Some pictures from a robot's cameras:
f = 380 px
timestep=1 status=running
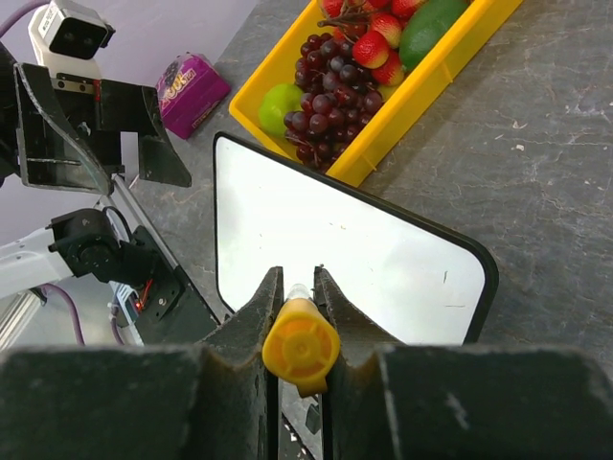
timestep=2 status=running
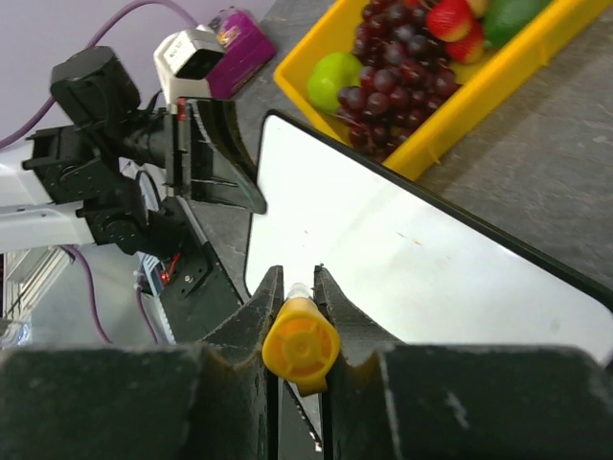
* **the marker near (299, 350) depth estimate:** 0.076 metres.
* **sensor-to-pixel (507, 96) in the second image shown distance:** 0.355 metres.
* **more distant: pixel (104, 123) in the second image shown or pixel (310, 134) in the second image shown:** Pixel (104, 123) in the second image shown.
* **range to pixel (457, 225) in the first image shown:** 0.355 metres.
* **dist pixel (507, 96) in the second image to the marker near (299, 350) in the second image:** 0.373 metres.
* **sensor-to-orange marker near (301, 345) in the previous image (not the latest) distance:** 0.075 metres.
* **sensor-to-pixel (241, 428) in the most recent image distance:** 0.056 metres.
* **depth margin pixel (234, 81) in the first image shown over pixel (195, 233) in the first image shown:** 0.093 metres.
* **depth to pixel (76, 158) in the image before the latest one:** 0.308 metres.
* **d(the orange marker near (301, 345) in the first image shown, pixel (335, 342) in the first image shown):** 0.007 metres.
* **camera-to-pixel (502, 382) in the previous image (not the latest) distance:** 0.032 metres.
